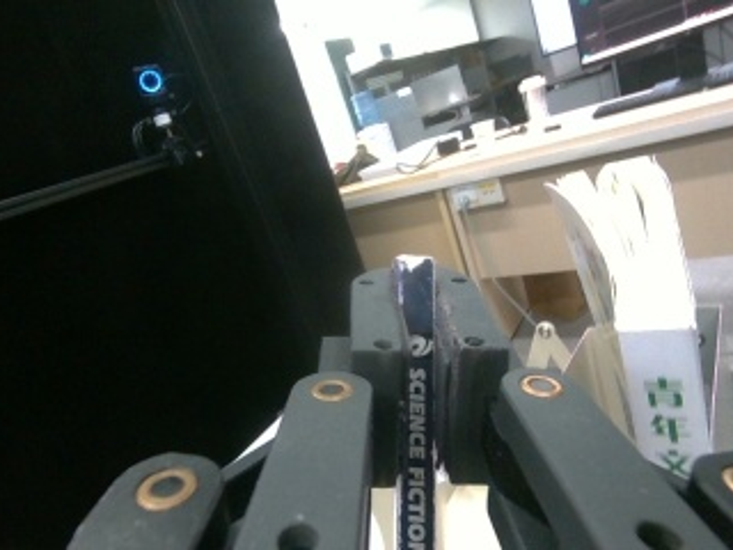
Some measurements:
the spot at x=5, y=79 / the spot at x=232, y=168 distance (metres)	0.6
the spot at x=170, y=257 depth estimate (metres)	1.4
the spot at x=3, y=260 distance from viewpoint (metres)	1.1
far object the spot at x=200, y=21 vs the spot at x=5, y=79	spot at x=200, y=21
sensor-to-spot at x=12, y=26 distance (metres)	1.2
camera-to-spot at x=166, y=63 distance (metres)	1.4
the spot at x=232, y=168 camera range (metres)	1.5
